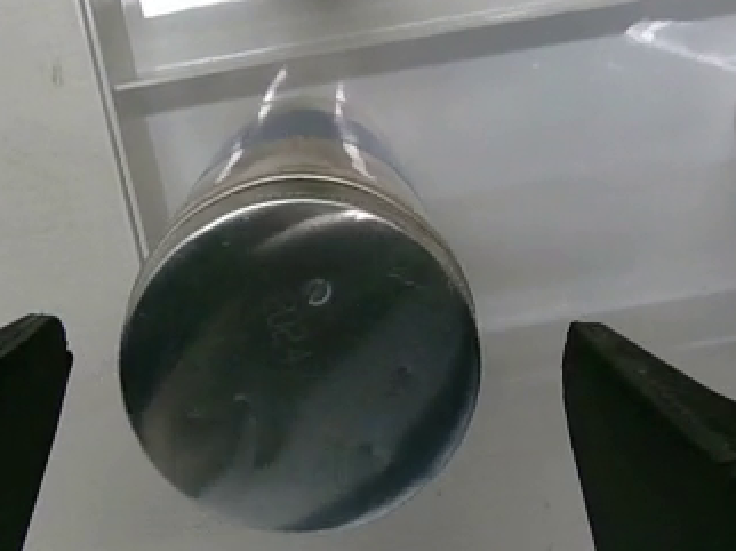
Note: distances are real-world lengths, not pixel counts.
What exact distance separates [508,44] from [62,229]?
0.509ft

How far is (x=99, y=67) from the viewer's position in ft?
0.86

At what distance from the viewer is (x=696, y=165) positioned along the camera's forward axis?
11.38 inches

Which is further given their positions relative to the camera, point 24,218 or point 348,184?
point 24,218

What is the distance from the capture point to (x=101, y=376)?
30.6 centimetres

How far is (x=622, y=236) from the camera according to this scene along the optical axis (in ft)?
0.97

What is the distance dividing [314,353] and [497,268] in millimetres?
162

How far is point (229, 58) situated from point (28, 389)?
0.16 m

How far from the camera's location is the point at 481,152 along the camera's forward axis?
0.934 ft

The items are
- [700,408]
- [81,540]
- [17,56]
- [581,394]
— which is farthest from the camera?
[81,540]

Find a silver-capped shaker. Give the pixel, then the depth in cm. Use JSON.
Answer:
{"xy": [300, 392], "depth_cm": 14.5}

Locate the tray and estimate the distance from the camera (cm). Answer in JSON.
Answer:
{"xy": [542, 26], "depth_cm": 27.4}

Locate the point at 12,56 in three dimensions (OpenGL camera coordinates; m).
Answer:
(-0.112, 0.069, -0.275)

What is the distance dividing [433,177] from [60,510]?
0.18 m

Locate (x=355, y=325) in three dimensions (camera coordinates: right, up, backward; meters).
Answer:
(-0.002, -0.008, -0.142)

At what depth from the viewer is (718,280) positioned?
11.83 inches

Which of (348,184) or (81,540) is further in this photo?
(81,540)

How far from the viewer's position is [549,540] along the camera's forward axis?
330 mm

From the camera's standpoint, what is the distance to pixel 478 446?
0.32m
